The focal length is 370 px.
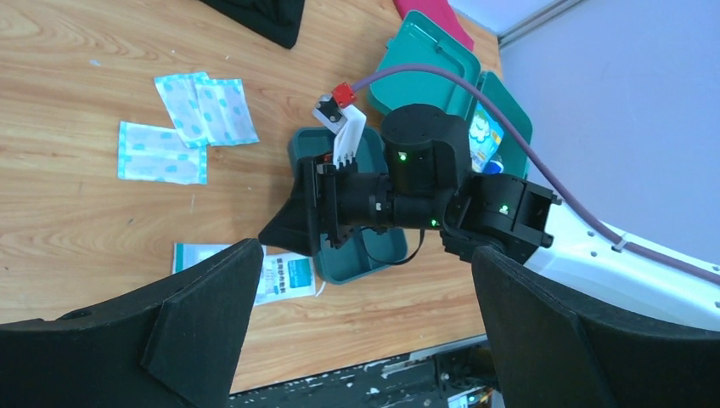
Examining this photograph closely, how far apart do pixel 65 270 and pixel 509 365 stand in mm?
395

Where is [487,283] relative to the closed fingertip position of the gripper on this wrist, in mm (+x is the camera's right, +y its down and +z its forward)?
(44, 8, -19)

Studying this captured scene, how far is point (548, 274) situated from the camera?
12.29 inches

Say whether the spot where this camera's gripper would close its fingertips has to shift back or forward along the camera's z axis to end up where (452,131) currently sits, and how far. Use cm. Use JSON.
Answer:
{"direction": "forward", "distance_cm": 14.2}

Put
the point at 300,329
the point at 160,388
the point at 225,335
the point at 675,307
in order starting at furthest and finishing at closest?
1. the point at 300,329
2. the point at 675,307
3. the point at 225,335
4. the point at 160,388

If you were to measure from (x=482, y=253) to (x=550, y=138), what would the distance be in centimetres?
86.3

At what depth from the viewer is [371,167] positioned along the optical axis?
1.926ft

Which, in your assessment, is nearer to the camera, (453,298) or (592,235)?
(592,235)

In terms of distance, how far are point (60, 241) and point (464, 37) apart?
808 millimetres

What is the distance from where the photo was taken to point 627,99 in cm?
75.8

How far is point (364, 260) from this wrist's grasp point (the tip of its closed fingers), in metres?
0.394

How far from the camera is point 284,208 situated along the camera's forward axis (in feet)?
1.278

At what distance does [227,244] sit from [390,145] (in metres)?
0.245

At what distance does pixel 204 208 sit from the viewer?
1.386 feet

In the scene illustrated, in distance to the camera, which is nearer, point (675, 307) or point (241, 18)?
point (675, 307)

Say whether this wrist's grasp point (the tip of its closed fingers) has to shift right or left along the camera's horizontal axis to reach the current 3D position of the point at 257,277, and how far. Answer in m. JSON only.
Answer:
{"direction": "left", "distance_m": 0.044}

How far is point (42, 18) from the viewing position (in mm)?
360

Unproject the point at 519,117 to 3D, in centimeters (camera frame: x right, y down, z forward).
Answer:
(28.4, -16.8, 68.0)

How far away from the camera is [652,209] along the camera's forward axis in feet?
2.346

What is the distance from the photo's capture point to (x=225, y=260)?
119mm

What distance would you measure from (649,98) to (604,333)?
87.8 centimetres

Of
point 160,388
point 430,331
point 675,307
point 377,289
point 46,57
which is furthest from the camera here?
point 430,331

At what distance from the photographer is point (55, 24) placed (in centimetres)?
36.6

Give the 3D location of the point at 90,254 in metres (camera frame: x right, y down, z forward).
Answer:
(-0.267, 0.045, 0.350)

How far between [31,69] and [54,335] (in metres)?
0.432

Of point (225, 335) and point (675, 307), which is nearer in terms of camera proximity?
point (225, 335)

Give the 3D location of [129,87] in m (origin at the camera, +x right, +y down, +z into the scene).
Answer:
(-0.259, -0.131, 0.396)
